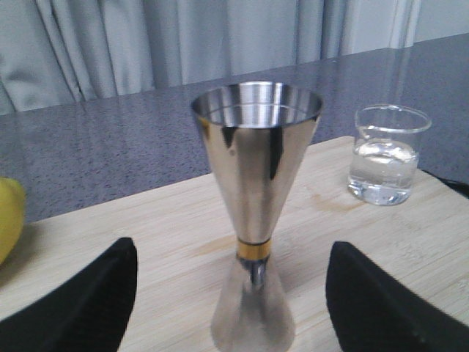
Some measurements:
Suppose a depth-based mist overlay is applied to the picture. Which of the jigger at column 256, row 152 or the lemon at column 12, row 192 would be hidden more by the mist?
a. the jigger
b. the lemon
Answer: b. the lemon
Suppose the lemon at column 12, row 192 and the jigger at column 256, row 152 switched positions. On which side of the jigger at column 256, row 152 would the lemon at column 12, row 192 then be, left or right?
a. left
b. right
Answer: b. right
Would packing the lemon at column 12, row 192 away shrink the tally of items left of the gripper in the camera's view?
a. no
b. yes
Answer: b. yes
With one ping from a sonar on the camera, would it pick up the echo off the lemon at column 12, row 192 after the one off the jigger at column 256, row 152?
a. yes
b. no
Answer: a. yes
